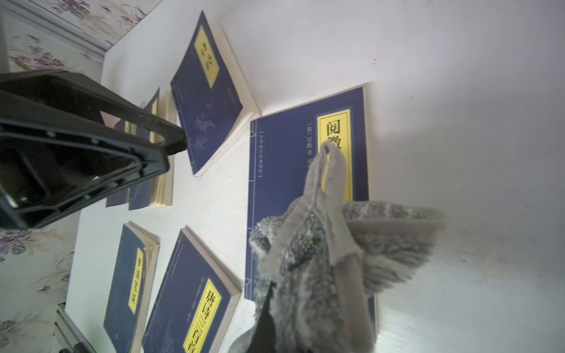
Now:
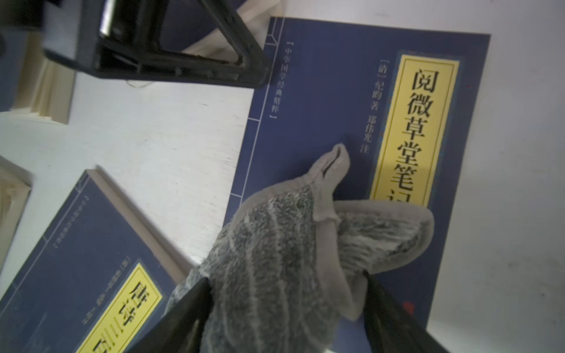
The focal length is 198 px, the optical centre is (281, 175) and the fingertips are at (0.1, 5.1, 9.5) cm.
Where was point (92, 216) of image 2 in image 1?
[185, 254]
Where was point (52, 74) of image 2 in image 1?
[163, 180]
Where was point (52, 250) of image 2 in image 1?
[170, 278]
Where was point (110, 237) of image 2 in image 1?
[194, 265]
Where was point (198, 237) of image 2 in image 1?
[237, 258]
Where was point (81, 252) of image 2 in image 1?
[182, 277]
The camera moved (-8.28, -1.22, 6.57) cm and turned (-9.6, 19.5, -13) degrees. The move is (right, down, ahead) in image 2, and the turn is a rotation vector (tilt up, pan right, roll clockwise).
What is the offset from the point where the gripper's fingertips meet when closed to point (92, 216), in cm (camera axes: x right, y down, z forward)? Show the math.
In image 1: (185, 254)
Lens distortion: small, but non-square pixels can throw off triangulation
Depth by eye ≈ 16.0 cm
Right of the camera ≈ -15.3 cm
Down from the camera ≈ 3.0 cm
Offset = (right, down, depth) - fingertips = (-15.3, 3.0, 16.0) - (0.1, 5.1, 9.5) = (-15.4, -2.1, 6.5) cm
Would closing now pinch that exact spot? no
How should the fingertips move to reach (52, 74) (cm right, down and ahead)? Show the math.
In image 1: (163, 180)
Lens distortion: small, but non-square pixels can throw off triangulation
Depth by eye ≈ 17.2 cm
Right of the camera ≈ -19.9 cm
Down from the camera ≈ -8.2 cm
Offset = (right, down, depth) - fingertips = (-19.9, -8.2, 17.2) - (0.1, 5.1, 9.5) = (-20.0, -13.3, 7.7) cm
Would closing now pinch that exact spot? no
